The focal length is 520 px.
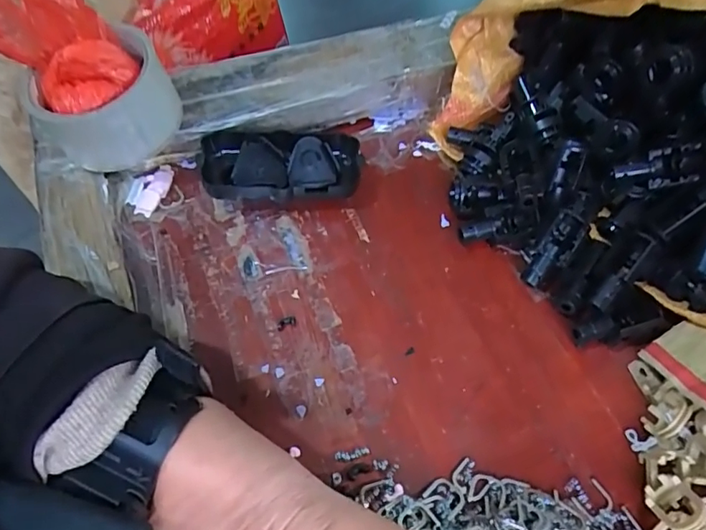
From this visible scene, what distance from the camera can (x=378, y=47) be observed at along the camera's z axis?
432 millimetres

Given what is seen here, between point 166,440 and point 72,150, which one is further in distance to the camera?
point 72,150

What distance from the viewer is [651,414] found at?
0.302 m

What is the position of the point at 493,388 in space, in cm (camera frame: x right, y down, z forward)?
(8.3, 7.3, 30.9)

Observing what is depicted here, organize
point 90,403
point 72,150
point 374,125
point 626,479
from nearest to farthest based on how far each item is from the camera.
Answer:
point 90,403 → point 626,479 → point 72,150 → point 374,125

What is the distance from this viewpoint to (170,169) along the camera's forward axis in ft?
1.259

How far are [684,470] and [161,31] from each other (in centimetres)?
65.4

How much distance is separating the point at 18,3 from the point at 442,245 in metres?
0.311

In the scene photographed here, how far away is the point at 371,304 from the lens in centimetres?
33.5

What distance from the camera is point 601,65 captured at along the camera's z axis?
33.9cm

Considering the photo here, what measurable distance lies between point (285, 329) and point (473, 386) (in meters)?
0.117

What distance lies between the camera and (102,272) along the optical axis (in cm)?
31.8

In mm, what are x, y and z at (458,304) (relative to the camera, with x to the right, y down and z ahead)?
(69, 25, 339)

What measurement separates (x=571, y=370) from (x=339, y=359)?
0.141 m

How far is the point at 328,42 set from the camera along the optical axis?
0.425m

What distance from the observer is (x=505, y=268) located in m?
0.355

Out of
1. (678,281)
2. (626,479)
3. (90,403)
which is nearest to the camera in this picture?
(90,403)

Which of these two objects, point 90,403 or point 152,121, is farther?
point 152,121

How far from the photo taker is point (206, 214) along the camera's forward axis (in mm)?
365

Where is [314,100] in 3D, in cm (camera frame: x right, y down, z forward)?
(-2.9, -12.5, 39.5)

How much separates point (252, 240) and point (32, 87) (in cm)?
17.0

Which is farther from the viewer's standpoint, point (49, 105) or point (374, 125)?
point (374, 125)

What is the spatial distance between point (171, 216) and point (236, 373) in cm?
12.7
